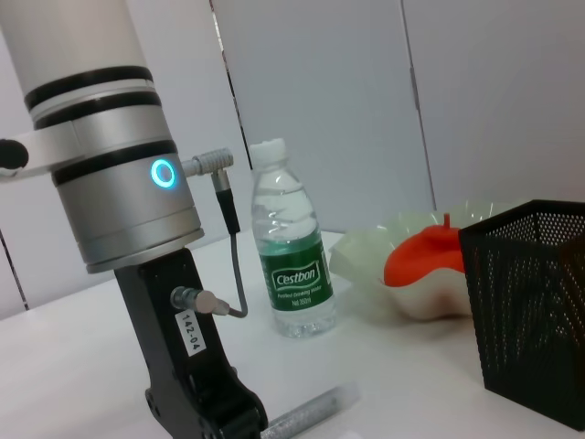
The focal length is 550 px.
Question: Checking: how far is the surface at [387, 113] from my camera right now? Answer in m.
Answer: 0.681 m

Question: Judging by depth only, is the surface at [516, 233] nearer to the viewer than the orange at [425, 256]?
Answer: yep

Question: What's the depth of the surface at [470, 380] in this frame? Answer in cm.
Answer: 38.3 cm

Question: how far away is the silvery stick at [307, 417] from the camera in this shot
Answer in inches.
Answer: 14.5 in

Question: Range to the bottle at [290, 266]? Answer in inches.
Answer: 19.0 in

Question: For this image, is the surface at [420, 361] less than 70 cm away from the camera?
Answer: yep

